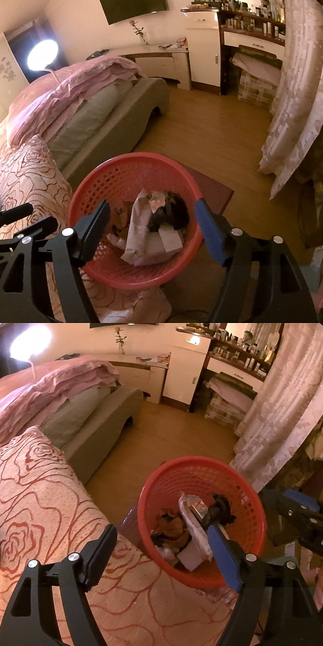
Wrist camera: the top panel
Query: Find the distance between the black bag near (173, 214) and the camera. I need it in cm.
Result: Roughly 22.9 cm.
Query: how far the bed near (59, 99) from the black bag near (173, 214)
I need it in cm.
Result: Roughly 72.0 cm.
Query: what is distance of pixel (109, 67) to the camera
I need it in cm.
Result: Roughly 74.0 cm.
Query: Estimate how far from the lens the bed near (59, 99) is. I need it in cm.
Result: Roughly 57.3 cm.
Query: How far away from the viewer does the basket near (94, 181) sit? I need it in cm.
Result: Roughly 24.3 cm.
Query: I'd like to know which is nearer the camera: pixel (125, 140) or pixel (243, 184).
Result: Pixel (243, 184).
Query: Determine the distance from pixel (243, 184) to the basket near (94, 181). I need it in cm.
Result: Roughly 71.8 cm.
